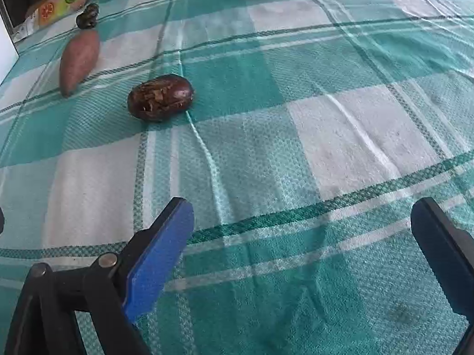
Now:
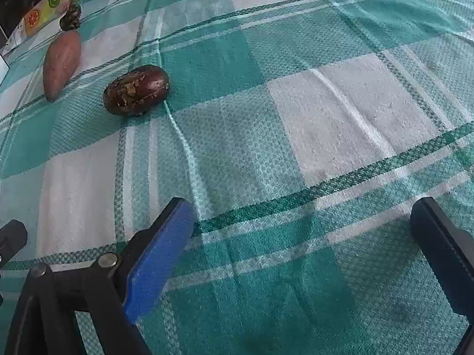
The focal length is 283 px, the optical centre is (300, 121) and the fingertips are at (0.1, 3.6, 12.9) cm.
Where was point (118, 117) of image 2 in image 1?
[139, 120]
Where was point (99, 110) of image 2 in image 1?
[118, 112]
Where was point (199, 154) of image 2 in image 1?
[221, 163]
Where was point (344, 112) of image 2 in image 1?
[356, 136]
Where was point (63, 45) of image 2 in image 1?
[83, 44]
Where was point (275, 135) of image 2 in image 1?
[294, 152]
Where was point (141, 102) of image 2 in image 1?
[167, 109]
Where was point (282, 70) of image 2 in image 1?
[300, 93]
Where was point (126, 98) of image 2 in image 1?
[153, 103]
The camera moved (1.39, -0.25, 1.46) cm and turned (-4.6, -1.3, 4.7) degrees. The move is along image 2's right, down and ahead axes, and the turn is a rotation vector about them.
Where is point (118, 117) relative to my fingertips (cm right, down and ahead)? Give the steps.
In image 1: (139, 120)
Lens distortion: too large to triangulate
Depth ≈ 16.4 cm
Right of the camera ≈ -12.4 cm
Down from the camera ≈ -0.3 cm
Offset = (right, down, depth) − fingertips = (-12.4, -0.3, 16.4) − (0.1, 3.6, 12.9) = (-12.5, -3.9, 3.5) cm
Would closing now pinch that exact spot? no
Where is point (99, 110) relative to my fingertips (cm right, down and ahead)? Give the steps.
In image 1: (118, 112)
Lens distortion: too large to triangulate
Depth ≈ 17.1 cm
Right of the camera ≈ -14.9 cm
Down from the camera ≈ -0.9 cm
Offset = (right, down, depth) − fingertips = (-14.9, -0.9, 17.1) − (0.1, 3.6, 12.9) = (-15.0, -4.5, 4.2) cm
Would closing now pinch that exact spot? no
